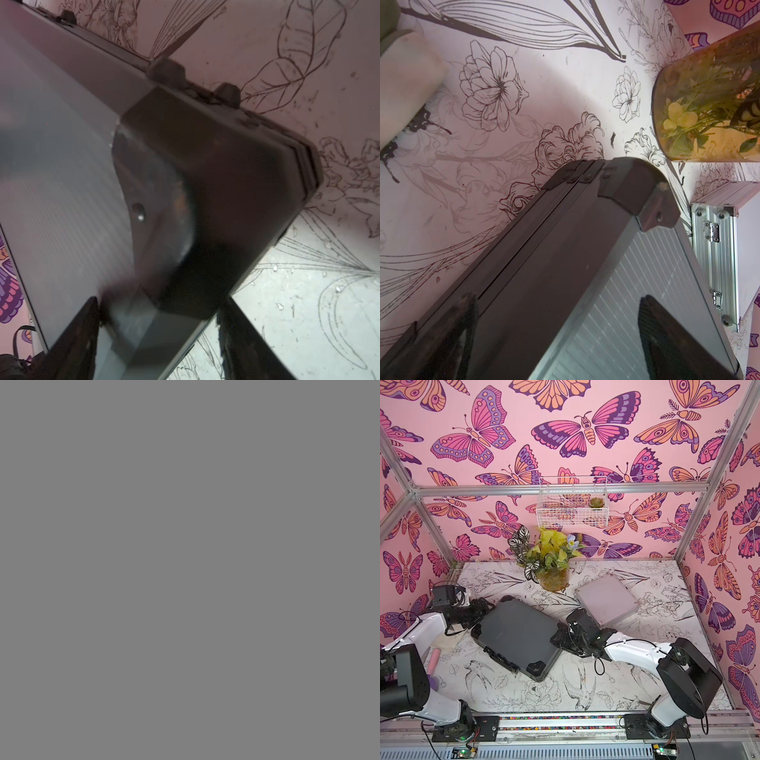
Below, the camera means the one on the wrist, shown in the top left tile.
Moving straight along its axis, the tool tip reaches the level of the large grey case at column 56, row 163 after 4 centimeters.
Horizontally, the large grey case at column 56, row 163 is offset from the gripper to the left.
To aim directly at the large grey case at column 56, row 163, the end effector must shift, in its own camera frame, up.
